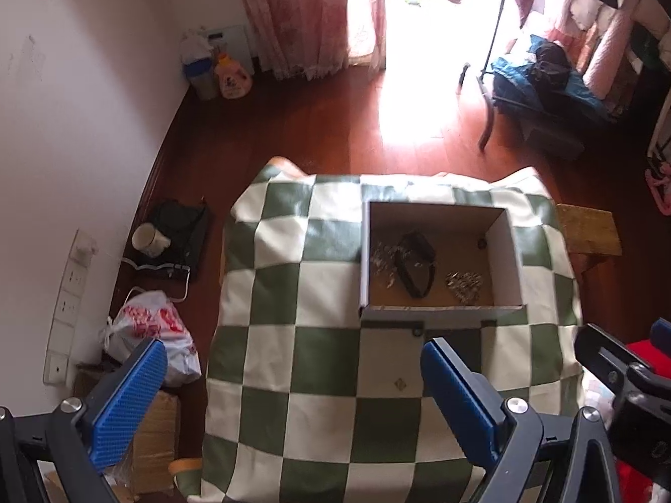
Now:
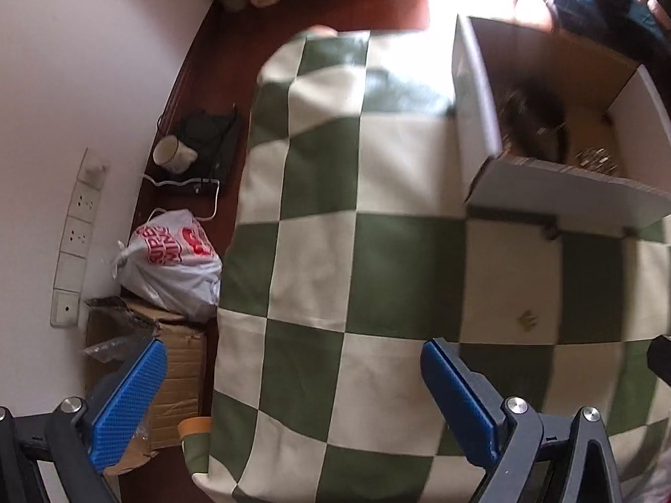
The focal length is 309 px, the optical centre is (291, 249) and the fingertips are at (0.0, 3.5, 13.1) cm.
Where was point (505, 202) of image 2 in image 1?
[385, 318]
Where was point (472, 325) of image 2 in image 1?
[364, 387]
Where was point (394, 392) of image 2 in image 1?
[319, 426]
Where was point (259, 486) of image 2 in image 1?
[241, 491]
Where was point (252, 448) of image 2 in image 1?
[234, 468]
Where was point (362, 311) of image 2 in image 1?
[299, 380]
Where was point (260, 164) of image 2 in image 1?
[235, 284]
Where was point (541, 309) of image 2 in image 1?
[411, 376]
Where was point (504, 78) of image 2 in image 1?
[397, 231]
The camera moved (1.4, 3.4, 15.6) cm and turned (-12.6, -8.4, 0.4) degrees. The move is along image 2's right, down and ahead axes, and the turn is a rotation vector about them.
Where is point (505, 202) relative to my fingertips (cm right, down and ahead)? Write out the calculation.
Match in image 1: (385, 318)
Lens distortion: too large to triangulate
Estimated depth ≈ 15.9 cm
Right of the camera ≈ 13.4 cm
Down from the camera ≈ -3.0 cm
From the fingertips = (right, down, depth) − fingertips = (13.4, -3.0, 15.9) − (0.0, 3.5, 13.1) = (13.4, -6.5, 2.8) cm
Would the fingertips close on that exact spot? no
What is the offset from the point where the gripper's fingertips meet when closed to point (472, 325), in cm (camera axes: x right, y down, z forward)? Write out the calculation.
Match in image 1: (364, 387)
Lens distortion: too large to triangulate
Estimated depth ≈ 16.6 cm
Right of the camera ≈ 11.3 cm
Down from the camera ≈ 4.7 cm
From the fingertips = (right, down, depth) − fingertips = (11.3, 4.7, 16.6) − (0.0, 3.5, 13.1) = (11.3, 1.2, 3.5) cm
Would the fingertips close on that exact spot? no
